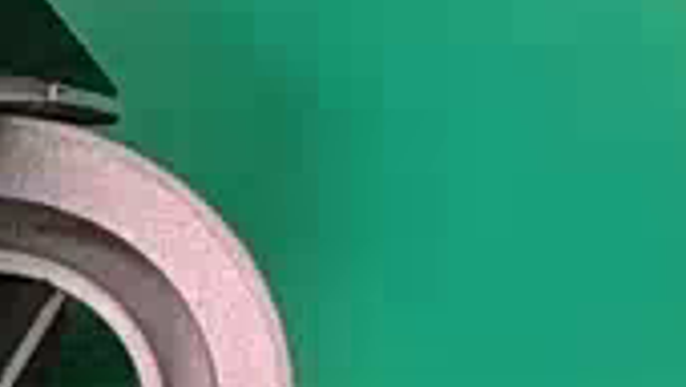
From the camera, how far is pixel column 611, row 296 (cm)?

Depth: 27.4 centimeters.

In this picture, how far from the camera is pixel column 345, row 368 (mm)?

About 239 millimeters from the camera.

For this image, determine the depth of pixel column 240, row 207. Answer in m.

It's about 0.227 meters away.

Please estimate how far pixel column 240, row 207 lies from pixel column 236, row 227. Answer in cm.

roughly 0.5 centimeters

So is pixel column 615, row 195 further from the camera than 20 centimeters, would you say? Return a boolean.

True

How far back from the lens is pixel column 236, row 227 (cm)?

About 22.7 centimeters from the camera.

